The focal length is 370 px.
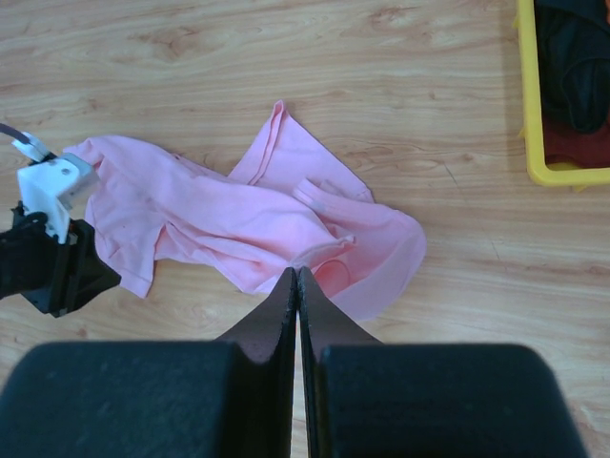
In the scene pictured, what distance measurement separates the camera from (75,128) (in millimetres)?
586

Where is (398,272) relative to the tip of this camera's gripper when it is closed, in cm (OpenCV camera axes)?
(9.8, 2.4, 21.7)

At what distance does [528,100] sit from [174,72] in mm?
459

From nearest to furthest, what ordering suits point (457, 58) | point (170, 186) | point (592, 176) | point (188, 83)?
point (592, 176) → point (457, 58) → point (170, 186) → point (188, 83)

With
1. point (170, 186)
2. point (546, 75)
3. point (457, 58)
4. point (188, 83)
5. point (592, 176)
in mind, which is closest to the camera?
point (592, 176)

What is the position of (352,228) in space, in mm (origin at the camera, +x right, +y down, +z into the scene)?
(56, 1, 406)

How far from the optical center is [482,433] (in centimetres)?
2.9

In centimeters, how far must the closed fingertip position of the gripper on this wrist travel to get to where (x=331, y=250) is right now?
22.2

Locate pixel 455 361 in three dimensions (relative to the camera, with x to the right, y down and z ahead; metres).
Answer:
(0.014, 0.012, 0.033)

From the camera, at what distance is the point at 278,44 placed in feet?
1.617

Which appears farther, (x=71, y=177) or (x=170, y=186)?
(x=170, y=186)

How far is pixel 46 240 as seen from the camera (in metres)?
0.329

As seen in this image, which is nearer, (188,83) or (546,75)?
(546,75)

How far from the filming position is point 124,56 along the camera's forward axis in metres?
0.578

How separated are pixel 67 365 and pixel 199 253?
0.435m

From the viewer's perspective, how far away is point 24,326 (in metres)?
0.555

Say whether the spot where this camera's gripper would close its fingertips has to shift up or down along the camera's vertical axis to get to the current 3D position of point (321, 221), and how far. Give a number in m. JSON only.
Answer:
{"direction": "up", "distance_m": 0.026}

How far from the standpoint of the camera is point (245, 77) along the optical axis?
19.73 inches

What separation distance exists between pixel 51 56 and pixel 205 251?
0.486 meters

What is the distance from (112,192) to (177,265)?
0.153m

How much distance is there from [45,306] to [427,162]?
41.8cm

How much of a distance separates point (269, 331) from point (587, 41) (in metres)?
0.386

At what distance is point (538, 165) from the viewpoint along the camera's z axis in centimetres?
31.7

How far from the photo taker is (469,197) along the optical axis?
0.390m

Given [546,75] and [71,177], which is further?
[546,75]

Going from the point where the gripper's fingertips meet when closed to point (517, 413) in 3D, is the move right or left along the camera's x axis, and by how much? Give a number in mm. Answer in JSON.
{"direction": "right", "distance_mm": 19}

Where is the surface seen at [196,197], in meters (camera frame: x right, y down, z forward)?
(-0.129, -0.037, 0.460)
